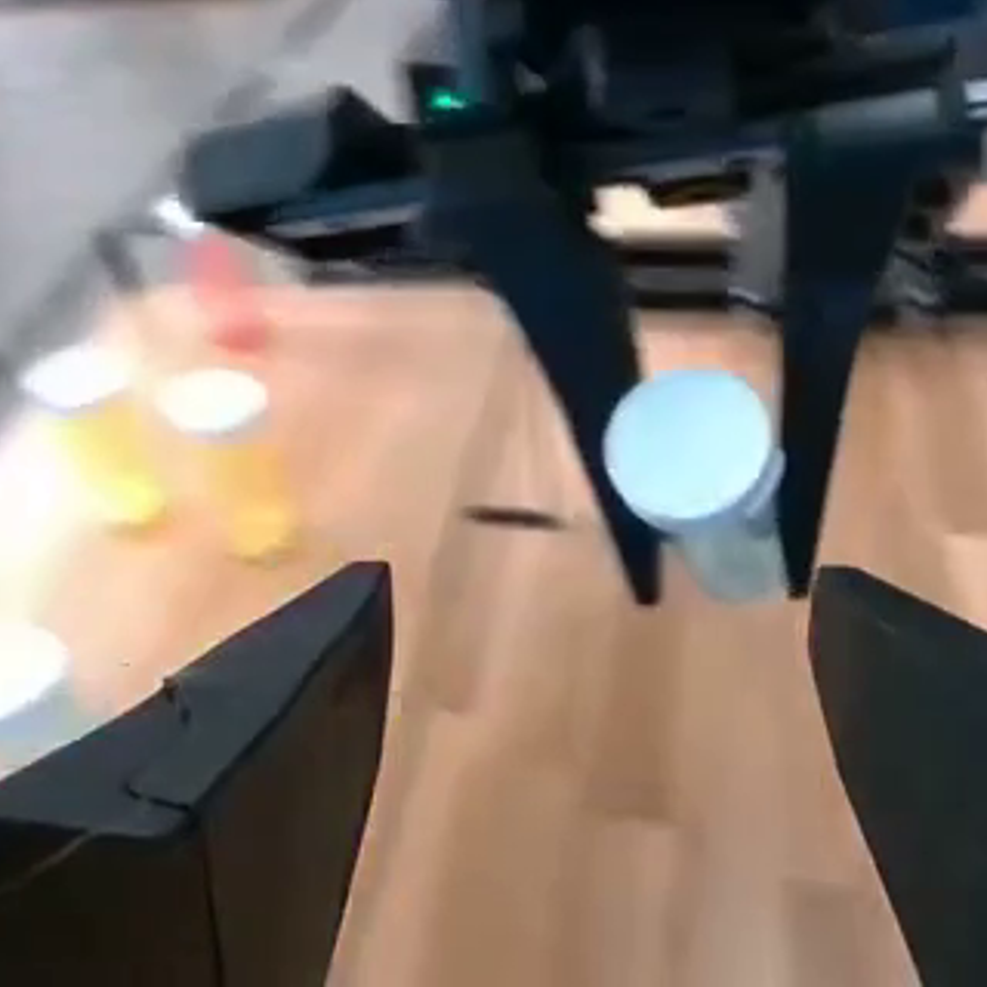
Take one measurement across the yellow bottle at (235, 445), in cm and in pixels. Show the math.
True span ≈ 6.8 cm
Edges: (199, 371), (286, 548)
Span in the image = √((286 - 199)² + (548 - 371)²) = 197 px
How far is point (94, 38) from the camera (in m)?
3.844
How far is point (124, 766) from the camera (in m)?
0.062
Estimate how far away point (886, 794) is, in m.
0.090
